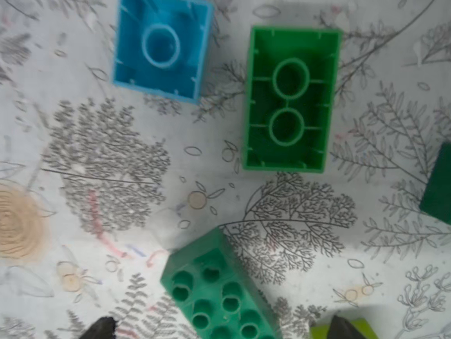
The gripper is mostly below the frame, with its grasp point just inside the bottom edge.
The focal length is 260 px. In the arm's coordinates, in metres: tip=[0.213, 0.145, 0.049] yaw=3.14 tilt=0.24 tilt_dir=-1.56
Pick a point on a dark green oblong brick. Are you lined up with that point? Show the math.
Dark green oblong brick: pixel (221, 305)
Spot straight below the gripper: (222, 288)
Gap right in the image ≈ 0.000 m
Gap up in the image ≈ -0.007 m
Image right, in the arm's axes = (cos(yaw), sin(yaw)) = (cos(3.14), sin(3.14)) = (-1.000, 0.002)
Image up, in the arm's axes = (-sin(yaw), cos(yaw)) = (-0.002, -1.000)
Move = gap right × image right + gap up × image up = 0.000 × (-1.000, 0.002) + (-0.007) × (-0.002, -1.000) = (0.000, 0.007) m
New position = tip + move = (0.213, 0.145) + (0.000, 0.007) = (0.213, 0.152) m
Distance to move = √(0.000² + 0.007²) = 0.007 m
Lined up (within 0.02 m)? 0.007 < 0.02, so yes
